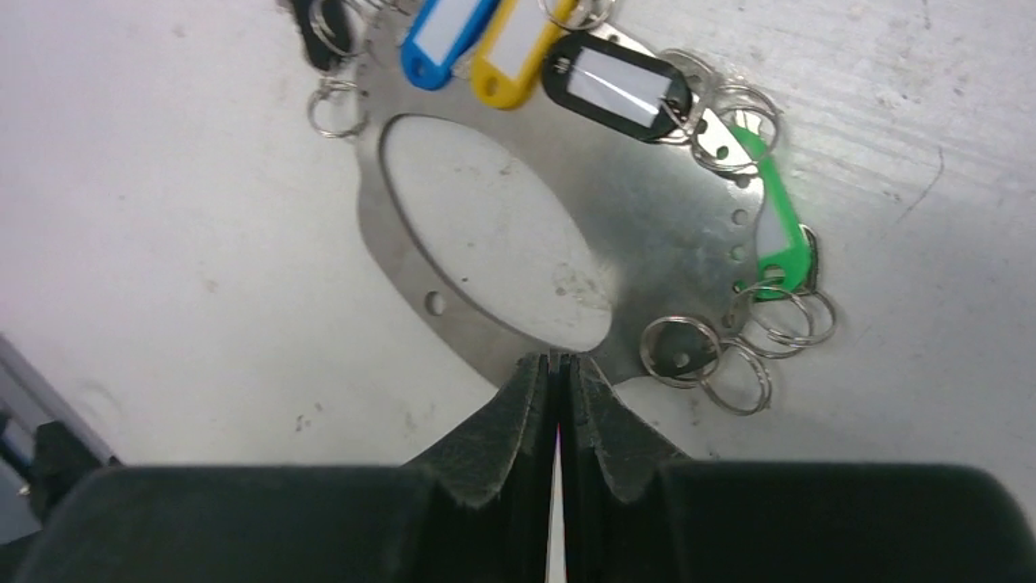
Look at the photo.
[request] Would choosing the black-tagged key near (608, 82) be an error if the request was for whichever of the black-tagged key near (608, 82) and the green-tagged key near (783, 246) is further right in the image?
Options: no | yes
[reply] yes
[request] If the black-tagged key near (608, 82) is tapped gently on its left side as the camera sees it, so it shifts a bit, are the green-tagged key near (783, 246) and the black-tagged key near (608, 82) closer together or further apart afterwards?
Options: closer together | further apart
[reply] closer together
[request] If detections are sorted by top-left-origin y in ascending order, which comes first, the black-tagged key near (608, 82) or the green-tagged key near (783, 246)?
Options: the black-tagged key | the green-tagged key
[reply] the black-tagged key
